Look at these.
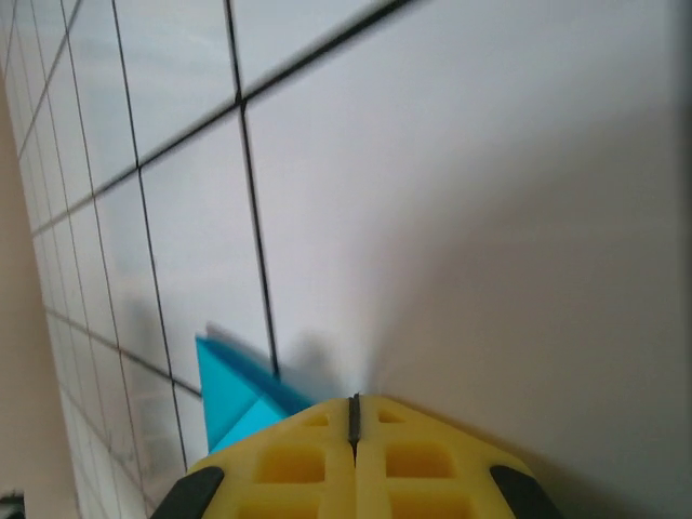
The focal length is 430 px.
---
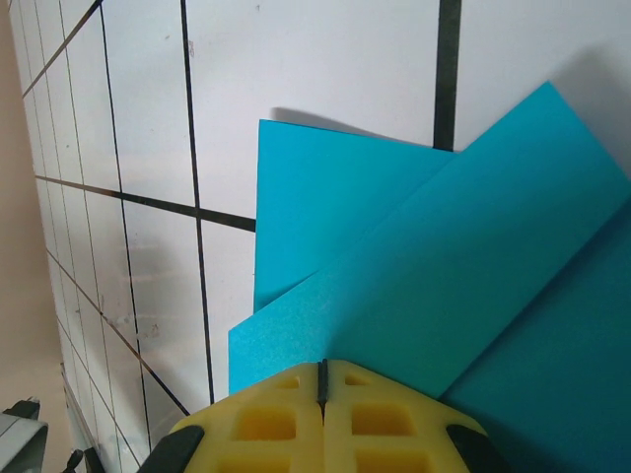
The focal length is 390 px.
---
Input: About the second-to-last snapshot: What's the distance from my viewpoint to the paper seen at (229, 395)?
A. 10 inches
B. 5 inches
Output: B.
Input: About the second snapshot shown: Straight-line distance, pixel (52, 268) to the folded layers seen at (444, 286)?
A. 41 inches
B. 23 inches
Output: B.
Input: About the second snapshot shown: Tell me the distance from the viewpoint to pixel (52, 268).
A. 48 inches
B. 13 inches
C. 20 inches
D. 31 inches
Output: C.
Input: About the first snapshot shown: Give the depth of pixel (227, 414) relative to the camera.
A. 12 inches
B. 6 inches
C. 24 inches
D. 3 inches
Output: B.
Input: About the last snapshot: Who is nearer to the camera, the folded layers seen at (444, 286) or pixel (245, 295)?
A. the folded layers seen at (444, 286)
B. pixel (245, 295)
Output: A.
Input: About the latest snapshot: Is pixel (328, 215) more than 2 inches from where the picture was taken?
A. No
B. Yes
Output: B.
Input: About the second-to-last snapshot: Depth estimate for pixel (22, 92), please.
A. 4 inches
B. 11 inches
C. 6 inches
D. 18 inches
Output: D.
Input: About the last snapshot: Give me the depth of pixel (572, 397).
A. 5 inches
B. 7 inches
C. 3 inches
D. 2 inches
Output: D.
